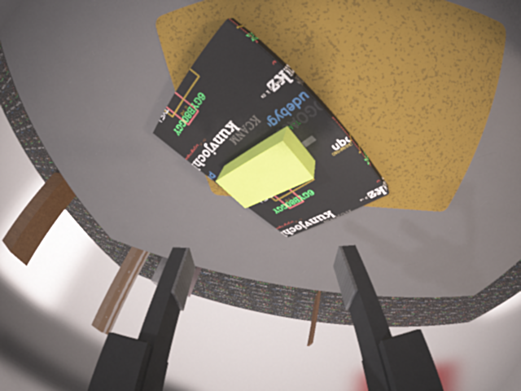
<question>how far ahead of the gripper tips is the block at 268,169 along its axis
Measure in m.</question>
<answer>Roughly 0.09 metres.</answer>
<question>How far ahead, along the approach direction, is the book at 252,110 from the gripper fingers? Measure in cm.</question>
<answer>11 centimetres forward.</answer>
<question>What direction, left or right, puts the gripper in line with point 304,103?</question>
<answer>right</answer>
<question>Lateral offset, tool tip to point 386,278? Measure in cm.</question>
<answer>About 23 centimetres right, I think.</answer>
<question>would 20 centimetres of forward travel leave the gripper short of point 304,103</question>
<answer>No.</answer>
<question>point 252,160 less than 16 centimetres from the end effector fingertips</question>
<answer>Yes.</answer>
